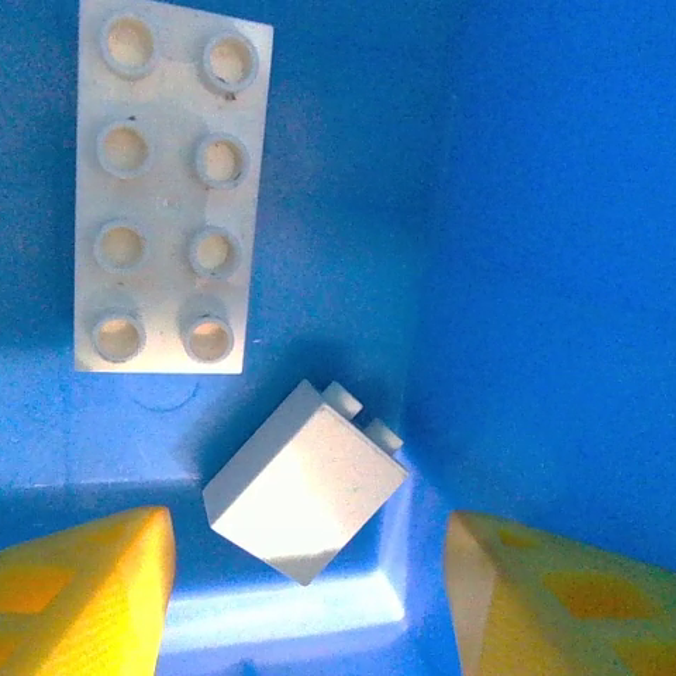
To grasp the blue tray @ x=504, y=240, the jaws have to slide right.
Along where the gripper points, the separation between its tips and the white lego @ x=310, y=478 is 30 mm.
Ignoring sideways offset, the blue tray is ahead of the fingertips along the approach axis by 38 mm.
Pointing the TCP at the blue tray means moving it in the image up.
